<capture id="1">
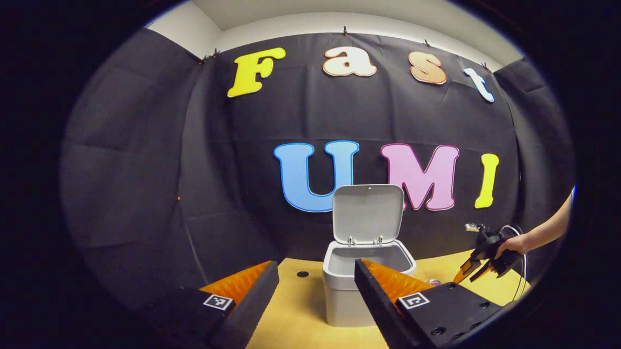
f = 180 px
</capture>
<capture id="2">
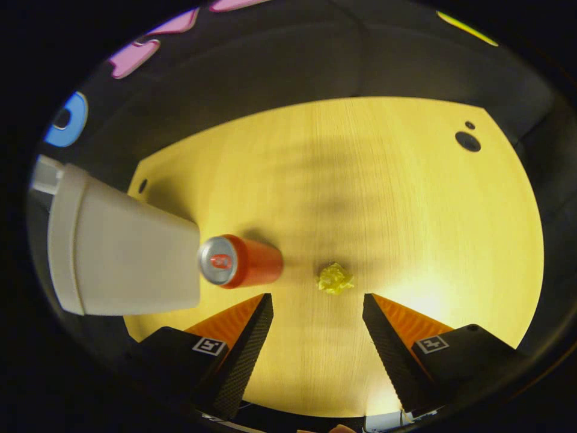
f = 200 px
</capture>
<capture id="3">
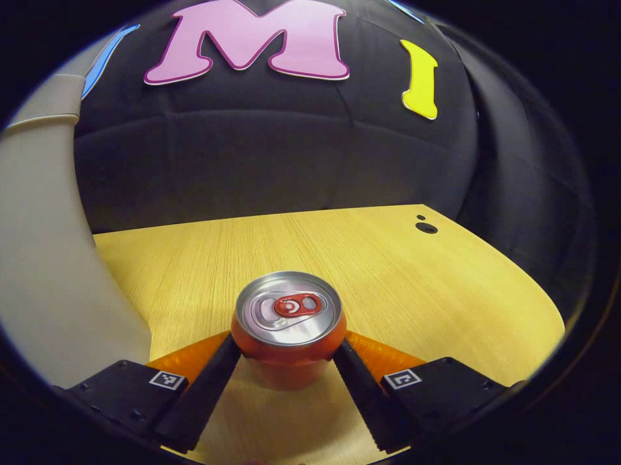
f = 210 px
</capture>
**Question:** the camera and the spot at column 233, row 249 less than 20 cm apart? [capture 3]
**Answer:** no

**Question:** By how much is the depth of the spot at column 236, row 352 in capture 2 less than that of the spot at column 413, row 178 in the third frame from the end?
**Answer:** 53 cm

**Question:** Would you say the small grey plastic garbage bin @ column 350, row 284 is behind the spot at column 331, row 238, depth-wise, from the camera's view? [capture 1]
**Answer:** no

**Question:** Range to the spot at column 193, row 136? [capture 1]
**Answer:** 66 cm

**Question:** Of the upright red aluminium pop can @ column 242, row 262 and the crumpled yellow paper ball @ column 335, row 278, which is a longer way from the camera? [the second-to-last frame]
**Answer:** the crumpled yellow paper ball

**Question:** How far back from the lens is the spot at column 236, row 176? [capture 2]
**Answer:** 35 cm

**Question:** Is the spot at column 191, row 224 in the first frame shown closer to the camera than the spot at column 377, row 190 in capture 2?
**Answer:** no

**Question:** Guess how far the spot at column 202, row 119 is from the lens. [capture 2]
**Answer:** 41 cm

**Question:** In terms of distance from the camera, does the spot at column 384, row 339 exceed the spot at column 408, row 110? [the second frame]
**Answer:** no

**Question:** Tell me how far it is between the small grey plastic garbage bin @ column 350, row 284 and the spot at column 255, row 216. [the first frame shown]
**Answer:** 59 cm

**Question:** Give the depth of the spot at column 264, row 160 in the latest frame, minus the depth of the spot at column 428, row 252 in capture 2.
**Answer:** 16 cm

